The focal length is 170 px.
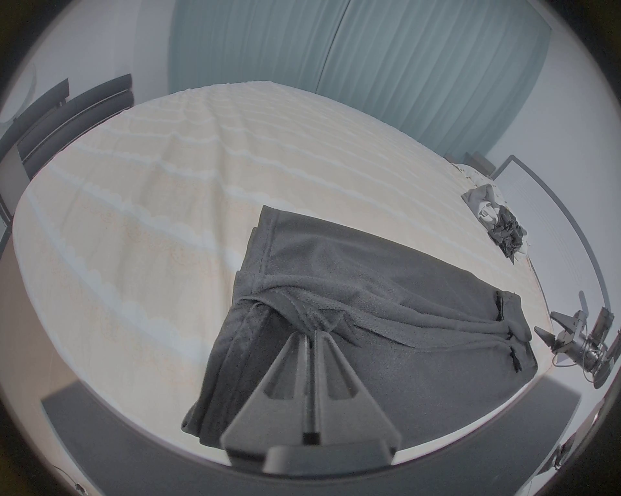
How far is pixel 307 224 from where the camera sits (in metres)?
0.15

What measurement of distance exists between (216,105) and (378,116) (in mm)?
1389

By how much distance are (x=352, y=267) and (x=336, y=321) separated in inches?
1.96

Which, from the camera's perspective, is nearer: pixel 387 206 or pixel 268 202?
pixel 268 202

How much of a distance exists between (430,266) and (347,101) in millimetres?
1563

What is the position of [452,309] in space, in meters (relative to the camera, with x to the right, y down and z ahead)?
(0.165, 0.070, 0.149)

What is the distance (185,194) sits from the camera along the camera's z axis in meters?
0.15

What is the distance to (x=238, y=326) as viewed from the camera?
9.1cm

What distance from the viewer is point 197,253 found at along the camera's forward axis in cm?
12.0

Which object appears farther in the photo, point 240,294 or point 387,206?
point 387,206

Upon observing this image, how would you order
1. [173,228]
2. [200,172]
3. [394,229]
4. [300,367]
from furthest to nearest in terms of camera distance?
[394,229]
[200,172]
[173,228]
[300,367]

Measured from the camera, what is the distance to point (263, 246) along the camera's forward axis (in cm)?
12.6

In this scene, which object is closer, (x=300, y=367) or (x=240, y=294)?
(x=300, y=367)

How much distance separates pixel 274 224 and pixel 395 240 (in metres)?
0.15

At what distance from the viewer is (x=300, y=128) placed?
1.084 ft

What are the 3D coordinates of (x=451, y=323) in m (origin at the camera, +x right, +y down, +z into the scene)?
(0.157, 0.083, 0.140)

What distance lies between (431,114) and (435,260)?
1.65 metres

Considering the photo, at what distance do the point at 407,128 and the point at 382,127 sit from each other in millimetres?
761

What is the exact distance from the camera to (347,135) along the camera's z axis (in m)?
0.40

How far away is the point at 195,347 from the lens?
8.5 centimetres

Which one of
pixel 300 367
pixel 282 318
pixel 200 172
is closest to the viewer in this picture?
pixel 300 367

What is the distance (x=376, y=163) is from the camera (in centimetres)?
33.7

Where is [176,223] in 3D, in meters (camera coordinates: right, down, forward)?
(-0.120, -0.023, 0.128)
